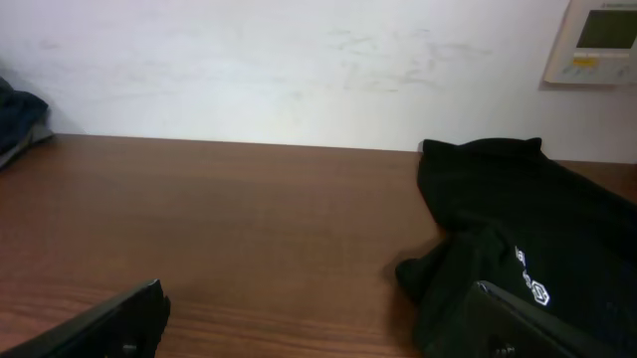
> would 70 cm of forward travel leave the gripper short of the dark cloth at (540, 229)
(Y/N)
N
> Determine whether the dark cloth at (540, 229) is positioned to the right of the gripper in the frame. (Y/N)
Y
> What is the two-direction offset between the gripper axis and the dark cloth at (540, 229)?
right 27.6 cm, down 15.1 cm
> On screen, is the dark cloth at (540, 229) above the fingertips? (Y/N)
Y
